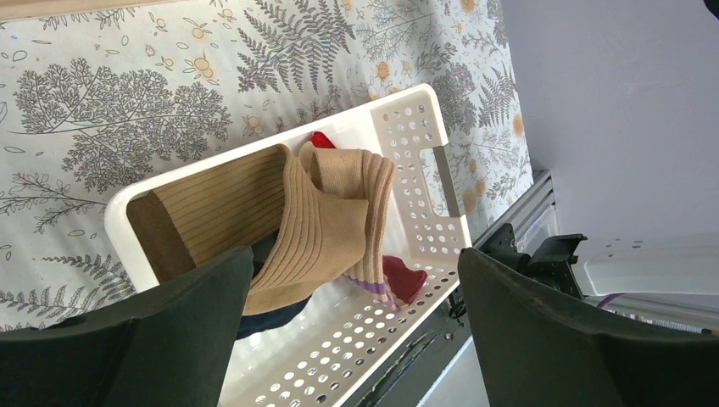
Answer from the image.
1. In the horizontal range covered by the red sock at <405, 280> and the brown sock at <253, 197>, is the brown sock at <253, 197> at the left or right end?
Left
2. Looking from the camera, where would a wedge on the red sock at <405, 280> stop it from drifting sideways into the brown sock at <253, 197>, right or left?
Left
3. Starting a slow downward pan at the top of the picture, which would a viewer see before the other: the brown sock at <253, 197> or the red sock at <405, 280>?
The brown sock
